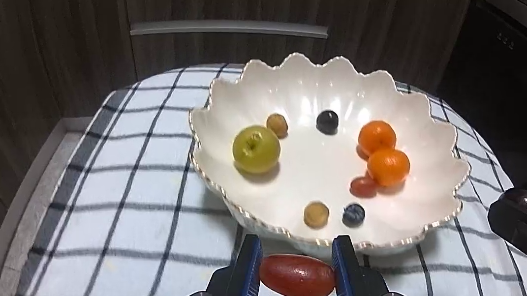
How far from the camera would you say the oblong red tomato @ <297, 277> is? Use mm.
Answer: 107 mm
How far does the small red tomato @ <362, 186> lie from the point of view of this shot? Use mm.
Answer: 304 mm
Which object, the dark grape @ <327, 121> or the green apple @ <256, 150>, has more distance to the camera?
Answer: the dark grape
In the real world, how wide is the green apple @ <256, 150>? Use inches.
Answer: 1.9 in
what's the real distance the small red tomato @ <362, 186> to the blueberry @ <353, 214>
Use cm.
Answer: 3.8 cm
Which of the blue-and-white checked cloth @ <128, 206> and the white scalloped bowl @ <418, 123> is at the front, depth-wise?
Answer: the blue-and-white checked cloth
